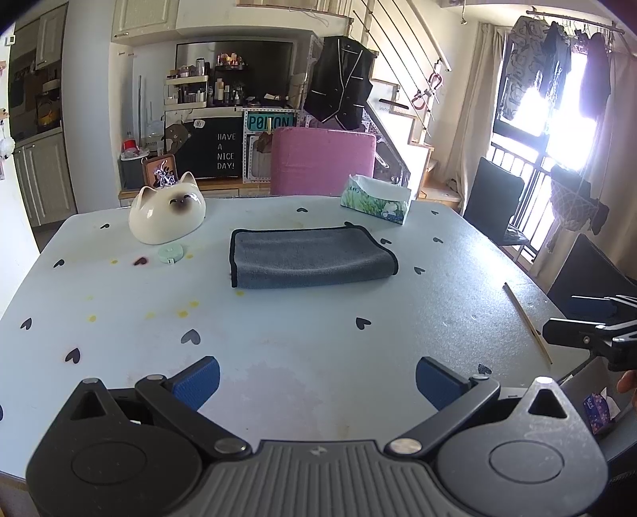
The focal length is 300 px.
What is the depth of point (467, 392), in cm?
8.2
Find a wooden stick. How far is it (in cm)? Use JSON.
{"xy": [527, 322], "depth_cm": 48.8}
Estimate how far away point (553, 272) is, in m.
1.869
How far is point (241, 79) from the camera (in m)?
1.761
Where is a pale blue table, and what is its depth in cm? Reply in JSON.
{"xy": [278, 338], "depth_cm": 40.1}
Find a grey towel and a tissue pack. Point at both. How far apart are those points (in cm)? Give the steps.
Grey towel: at (308, 257), depth ≈ 53.9 cm
Tissue pack: at (376, 199), depth ≈ 69.9 cm
Offset in the image plane ≈ 23.1 cm
Depth offset = 69.9 − 53.9 = 16.0 cm
Straight-line distance = √(offset in the image plane² + depth offset²) = √(23.1² + 16.0²) = 28.1 cm
